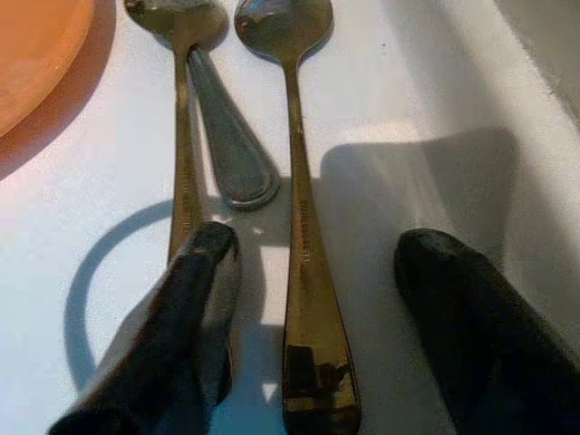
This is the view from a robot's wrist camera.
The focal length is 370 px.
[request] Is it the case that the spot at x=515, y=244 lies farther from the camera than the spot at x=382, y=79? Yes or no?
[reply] No
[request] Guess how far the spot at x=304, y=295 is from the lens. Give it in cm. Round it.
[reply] 10 cm, roughly.
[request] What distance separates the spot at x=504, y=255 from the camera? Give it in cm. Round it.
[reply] Around 9 cm.
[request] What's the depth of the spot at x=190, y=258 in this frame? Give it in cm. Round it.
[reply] It's roughly 8 cm from the lens.
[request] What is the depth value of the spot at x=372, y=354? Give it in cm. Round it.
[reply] That's 9 cm.
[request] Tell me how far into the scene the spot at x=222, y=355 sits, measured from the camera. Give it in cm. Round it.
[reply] Looks like 8 cm.
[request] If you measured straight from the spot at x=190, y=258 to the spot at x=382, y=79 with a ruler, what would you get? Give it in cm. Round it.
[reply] 10 cm
